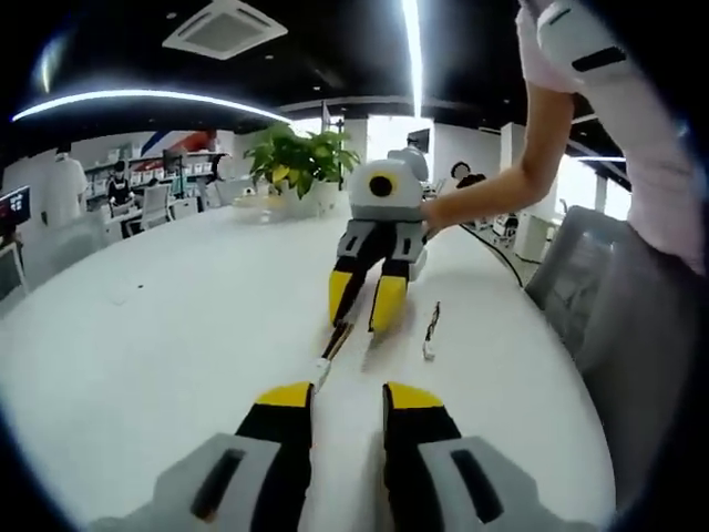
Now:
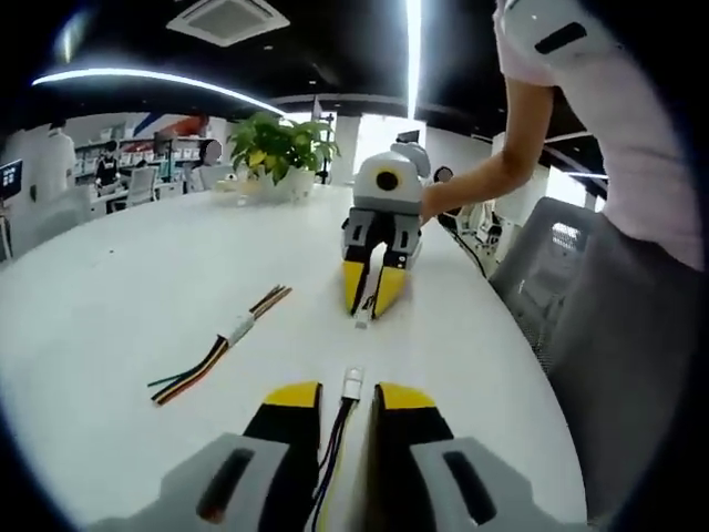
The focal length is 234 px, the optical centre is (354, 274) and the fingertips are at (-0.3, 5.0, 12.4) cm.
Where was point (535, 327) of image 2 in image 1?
[564, 324]
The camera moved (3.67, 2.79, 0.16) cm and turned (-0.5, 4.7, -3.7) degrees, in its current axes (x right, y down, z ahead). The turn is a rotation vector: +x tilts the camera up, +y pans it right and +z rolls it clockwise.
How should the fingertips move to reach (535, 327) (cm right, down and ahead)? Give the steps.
In image 1: (564, 324)
Lens distortion: too large to triangulate
Estimated depth: about 18.9 cm
Right of the camera: about 19.3 cm
Down from the camera: about 5.7 cm
Offset = (right, down, depth) - fingertips = (19.3, 5.7, 18.9) - (-0.3, 5.0, 12.4) = (19.6, 0.7, 6.5) cm
Would the fingertips close on that exact spot? no
